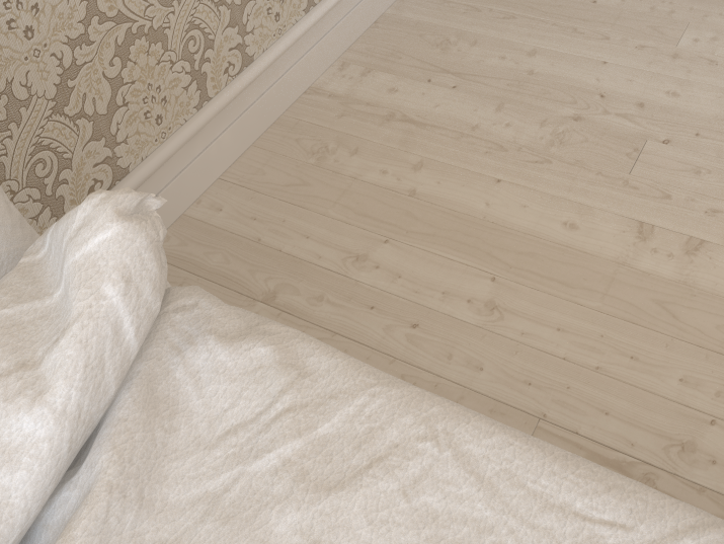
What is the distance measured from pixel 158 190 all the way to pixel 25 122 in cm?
34

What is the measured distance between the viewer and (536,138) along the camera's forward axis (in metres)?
1.74

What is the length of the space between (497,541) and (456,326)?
762mm

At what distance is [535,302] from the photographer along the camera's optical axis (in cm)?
146

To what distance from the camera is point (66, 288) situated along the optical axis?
74 centimetres

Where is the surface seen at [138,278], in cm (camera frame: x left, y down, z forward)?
(18, 0, 74)

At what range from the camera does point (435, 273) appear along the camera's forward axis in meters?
1.52

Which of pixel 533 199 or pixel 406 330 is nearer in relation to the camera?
pixel 406 330

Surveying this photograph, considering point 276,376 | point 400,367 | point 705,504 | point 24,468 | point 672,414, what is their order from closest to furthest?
1. point 24,468
2. point 276,376
3. point 705,504
4. point 672,414
5. point 400,367

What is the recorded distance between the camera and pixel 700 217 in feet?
5.12

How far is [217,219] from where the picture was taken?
1660 mm

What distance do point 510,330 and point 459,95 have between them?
2.07 ft

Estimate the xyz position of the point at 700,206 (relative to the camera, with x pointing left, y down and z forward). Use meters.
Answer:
(-0.59, -0.12, 1.58)

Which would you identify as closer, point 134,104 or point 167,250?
point 134,104

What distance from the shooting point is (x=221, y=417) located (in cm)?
77

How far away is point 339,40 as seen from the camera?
6.46ft

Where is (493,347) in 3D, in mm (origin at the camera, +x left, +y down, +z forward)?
(-203, 115, 1409)

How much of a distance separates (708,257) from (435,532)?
0.98 meters

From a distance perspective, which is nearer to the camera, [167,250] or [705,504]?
[705,504]

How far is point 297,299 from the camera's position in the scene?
4.96 feet

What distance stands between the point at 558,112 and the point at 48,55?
1.00 meters

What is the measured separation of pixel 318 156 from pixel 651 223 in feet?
2.09

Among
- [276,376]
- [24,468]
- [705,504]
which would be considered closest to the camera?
[24,468]
